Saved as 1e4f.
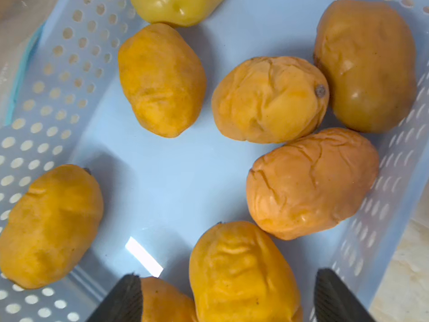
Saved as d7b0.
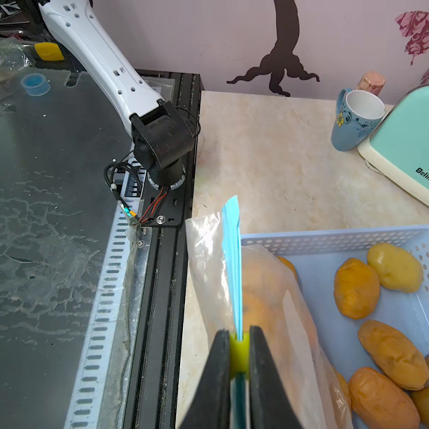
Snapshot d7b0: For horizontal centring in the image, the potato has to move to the left.
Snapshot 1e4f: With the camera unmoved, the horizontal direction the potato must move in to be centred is left.
